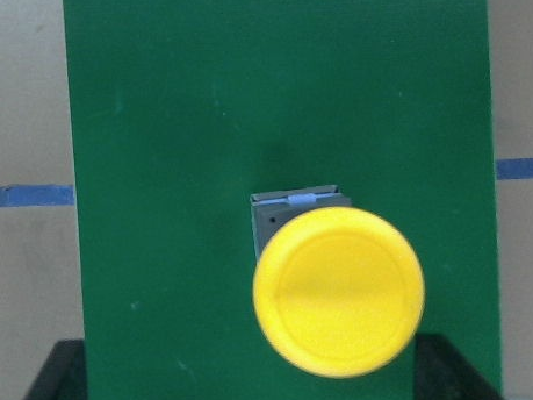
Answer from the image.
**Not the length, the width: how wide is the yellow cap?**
I'd put it at 4.2cm.

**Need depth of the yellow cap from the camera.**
Depth: 13.1cm.

